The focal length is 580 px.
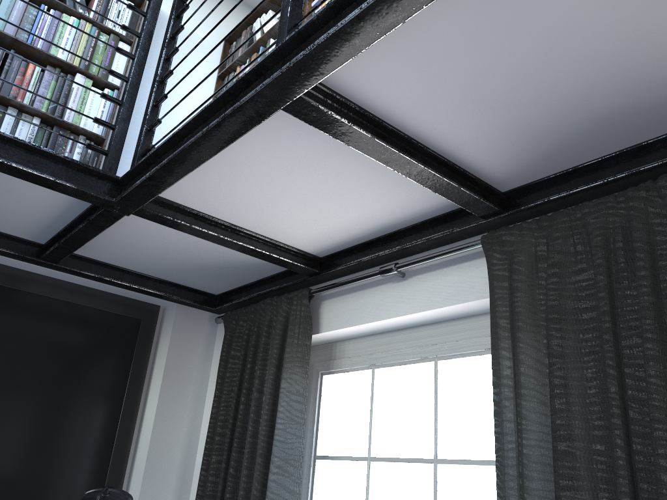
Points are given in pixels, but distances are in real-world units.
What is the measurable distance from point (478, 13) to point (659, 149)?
2.24ft

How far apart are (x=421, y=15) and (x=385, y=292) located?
1.21m

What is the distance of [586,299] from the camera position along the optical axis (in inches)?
57.6

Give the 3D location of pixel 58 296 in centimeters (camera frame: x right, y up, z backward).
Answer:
(-129, -33, -271)

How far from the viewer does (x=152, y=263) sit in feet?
8.73

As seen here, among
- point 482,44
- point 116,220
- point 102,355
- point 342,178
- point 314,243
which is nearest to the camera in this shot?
point 482,44

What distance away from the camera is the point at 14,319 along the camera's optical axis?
8.42 feet

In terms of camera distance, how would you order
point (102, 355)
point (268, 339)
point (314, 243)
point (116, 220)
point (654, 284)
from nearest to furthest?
1. point (654, 284)
2. point (116, 220)
3. point (314, 243)
4. point (268, 339)
5. point (102, 355)

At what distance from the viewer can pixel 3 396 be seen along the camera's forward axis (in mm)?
2462

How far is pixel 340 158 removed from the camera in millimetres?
1681

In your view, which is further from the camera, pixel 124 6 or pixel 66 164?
pixel 124 6

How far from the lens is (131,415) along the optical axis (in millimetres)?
2784

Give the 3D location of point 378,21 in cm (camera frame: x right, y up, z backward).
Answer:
(8, 38, -108)

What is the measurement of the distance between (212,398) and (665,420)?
7.12 ft

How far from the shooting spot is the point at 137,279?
2812 mm

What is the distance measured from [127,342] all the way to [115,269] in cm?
39

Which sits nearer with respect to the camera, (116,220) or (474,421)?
(474,421)

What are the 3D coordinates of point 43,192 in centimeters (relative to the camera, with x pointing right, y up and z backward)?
(-103, 12, -205)

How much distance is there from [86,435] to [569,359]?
219 cm

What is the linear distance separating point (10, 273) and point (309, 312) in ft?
4.54

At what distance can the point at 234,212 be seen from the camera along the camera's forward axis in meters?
2.08

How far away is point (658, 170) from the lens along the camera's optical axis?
4.80 ft

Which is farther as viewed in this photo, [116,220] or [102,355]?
[102,355]
